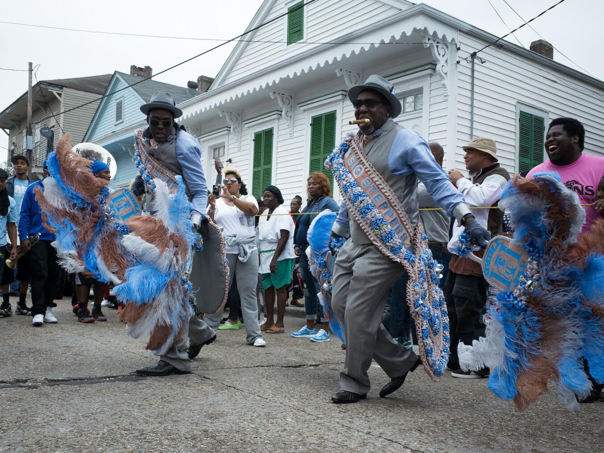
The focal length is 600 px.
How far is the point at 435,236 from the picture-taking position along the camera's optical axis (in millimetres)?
5649

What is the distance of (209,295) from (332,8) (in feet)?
33.7

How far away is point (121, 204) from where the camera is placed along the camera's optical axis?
185 inches

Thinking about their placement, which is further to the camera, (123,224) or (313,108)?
(313,108)

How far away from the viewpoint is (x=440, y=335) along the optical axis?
3.85 meters

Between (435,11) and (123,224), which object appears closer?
(123,224)

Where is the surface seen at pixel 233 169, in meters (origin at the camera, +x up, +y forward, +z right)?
(0.67, 7.10, -0.81)

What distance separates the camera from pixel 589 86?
45.2ft

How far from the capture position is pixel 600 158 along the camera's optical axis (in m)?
4.34

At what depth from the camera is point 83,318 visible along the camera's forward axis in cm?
801

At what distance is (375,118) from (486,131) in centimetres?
782

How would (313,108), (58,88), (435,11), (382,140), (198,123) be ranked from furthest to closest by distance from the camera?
(58,88), (198,123), (313,108), (435,11), (382,140)

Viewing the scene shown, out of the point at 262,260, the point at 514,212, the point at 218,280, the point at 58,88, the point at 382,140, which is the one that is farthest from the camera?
the point at 58,88

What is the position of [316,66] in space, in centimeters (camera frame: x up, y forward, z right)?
(324, 1224, 30)

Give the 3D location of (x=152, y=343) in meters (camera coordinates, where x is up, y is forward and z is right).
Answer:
(-0.84, 4.33, -1.07)

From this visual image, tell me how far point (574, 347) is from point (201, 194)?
2.88 meters

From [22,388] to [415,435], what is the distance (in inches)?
98.1

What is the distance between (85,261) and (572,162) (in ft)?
12.1

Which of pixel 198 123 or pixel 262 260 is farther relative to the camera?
pixel 198 123

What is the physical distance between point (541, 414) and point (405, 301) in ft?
5.49

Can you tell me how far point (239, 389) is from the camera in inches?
156

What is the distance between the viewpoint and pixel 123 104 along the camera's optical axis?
2385 cm

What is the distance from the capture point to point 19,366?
4.60 m
